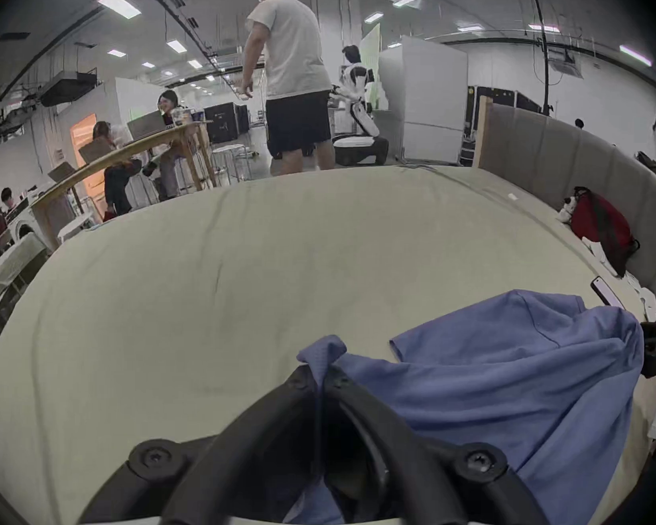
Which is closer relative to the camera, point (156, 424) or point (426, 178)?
point (156, 424)

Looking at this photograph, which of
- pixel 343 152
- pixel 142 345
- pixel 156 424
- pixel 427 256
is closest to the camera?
pixel 156 424

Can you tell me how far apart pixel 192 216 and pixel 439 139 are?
3.214m

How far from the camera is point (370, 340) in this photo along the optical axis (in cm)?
22.8

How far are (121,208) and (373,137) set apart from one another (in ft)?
9.499

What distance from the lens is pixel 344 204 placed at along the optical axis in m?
0.505

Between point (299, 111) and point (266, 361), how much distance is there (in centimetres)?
137.2

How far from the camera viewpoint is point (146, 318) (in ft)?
0.801

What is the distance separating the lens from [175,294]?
283mm

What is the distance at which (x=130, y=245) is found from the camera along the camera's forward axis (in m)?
0.414

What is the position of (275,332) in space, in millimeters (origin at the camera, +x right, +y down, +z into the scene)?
(-57, 77, 237)

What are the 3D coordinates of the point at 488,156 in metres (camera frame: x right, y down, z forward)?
(0.768, -0.505, 0.836)

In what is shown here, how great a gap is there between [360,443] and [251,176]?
284.0cm

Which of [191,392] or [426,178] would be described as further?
[426,178]

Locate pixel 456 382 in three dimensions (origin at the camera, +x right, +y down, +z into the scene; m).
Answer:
(0.119, 0.108, 0.168)

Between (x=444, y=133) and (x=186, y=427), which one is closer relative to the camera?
(x=186, y=427)

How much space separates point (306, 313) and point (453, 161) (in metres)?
3.502

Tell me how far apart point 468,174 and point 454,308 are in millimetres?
791

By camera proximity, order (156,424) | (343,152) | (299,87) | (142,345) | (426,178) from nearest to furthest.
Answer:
1. (156,424)
2. (142,345)
3. (426,178)
4. (299,87)
5. (343,152)

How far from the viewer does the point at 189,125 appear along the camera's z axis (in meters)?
1.067

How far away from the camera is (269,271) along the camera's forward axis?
1.054 ft

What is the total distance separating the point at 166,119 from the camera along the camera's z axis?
1.259m

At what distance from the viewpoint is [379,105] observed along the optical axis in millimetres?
2695
